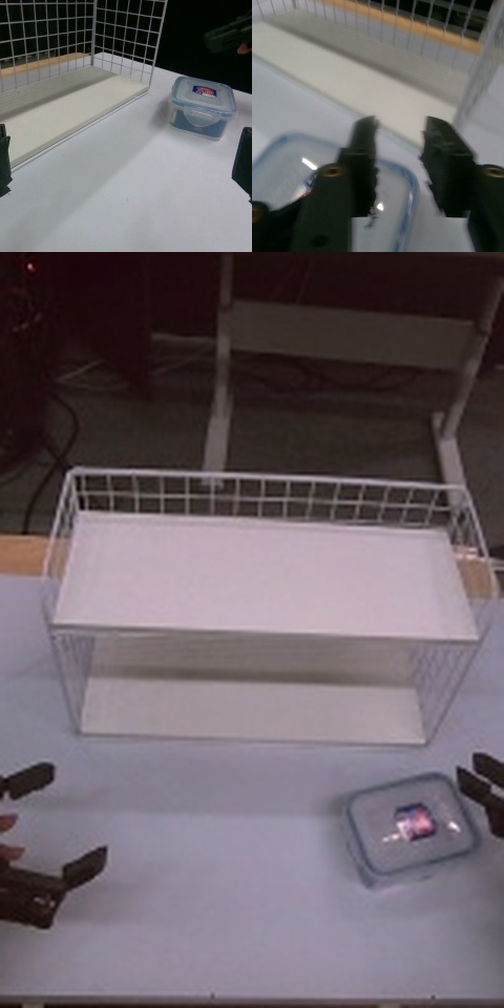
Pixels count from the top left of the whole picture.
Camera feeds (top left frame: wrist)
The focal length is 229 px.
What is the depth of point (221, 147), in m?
0.325
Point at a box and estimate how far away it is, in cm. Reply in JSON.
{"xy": [203, 108], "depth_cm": 31.8}
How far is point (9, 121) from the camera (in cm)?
30.8
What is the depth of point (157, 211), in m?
0.222
